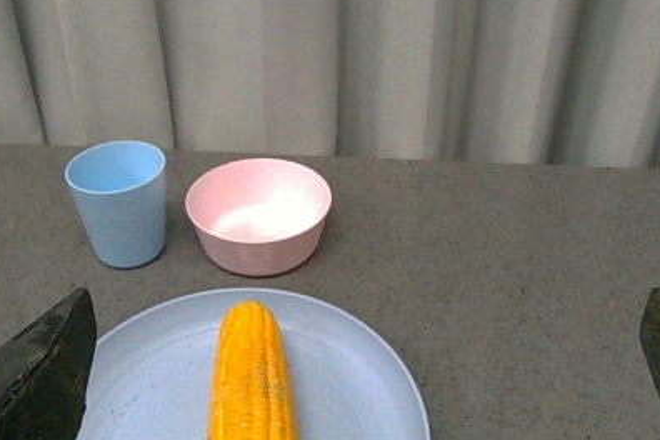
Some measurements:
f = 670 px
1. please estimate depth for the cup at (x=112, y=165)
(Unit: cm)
The depth is 56.2 cm.
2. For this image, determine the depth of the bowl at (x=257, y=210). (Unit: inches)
Somewhere near 23.8 in.
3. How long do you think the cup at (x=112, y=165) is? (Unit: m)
Roughly 0.105 m.
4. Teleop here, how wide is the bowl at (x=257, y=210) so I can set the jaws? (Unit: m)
roughly 0.114 m
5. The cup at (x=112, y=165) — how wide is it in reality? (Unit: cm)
Around 6.7 cm across.
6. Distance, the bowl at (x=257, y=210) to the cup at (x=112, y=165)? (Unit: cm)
13.4 cm or so.
